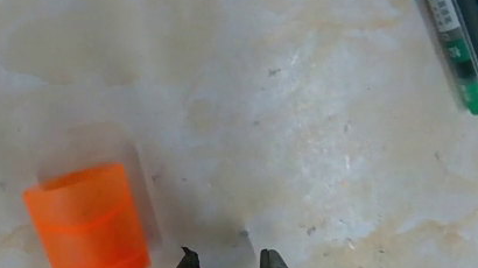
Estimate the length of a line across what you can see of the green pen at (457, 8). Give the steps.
Physical span ≈ 1.2 cm
Endpoints: (434, 17), (475, 2)
Span in the image = √((475 − 434)² + (17 − 2)²) = 44 px
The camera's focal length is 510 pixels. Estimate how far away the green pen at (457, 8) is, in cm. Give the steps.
Depth = focal length × physical span ÷ span in the image = 510 × 1.2 ÷ 44 = 13.9 cm
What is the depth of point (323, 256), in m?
0.17
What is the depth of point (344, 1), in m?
0.15
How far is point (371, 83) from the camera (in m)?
0.15
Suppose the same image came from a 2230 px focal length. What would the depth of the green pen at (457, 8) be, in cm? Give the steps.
Depth = focal length × physical span ÷ span in the image = 2230 × 1.2 ÷ 44 = 60.8 cm
